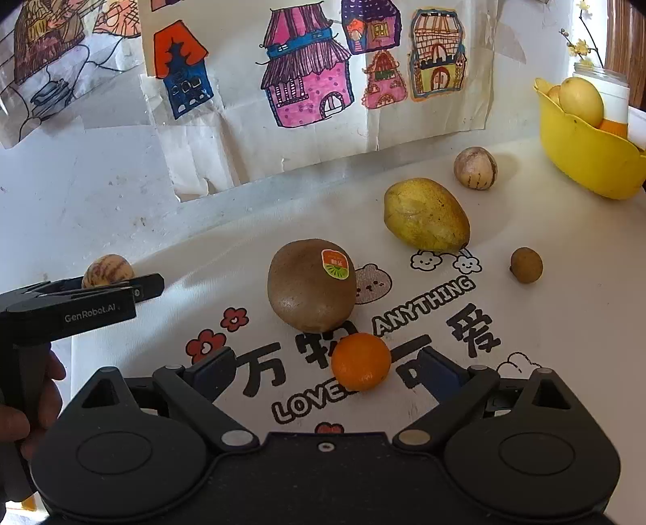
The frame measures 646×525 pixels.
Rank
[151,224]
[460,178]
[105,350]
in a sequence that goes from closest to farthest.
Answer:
[105,350] < [151,224] < [460,178]

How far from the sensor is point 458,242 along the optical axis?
21.0cm

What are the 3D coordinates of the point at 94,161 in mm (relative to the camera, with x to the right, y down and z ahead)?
(-201, -102, 190)

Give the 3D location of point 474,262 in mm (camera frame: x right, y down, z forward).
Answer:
(119, -13, 222)

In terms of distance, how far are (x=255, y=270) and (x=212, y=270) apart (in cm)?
4.0

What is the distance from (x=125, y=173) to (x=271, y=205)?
0.485ft

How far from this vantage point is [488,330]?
0.185 metres

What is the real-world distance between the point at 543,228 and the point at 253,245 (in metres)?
0.277

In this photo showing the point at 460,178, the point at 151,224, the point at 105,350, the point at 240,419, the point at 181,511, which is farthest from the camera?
the point at 460,178

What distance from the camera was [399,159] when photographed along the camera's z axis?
30.8 cm

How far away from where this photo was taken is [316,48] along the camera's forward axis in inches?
7.73

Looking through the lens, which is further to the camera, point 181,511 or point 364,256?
point 364,256

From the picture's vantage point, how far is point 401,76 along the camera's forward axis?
234 mm

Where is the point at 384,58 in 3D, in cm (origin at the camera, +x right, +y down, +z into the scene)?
(5.3, -19.9, 21.7)

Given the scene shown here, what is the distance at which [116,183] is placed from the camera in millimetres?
215

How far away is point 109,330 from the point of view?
0.217 metres

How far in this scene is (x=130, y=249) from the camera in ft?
0.866

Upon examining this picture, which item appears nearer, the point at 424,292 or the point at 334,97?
the point at 424,292

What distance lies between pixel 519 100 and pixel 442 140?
15.9 cm

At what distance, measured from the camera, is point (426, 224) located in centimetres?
20.5

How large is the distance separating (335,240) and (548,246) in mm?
199

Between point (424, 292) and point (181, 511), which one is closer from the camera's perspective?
point (181, 511)

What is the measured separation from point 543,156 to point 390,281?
12.79 inches
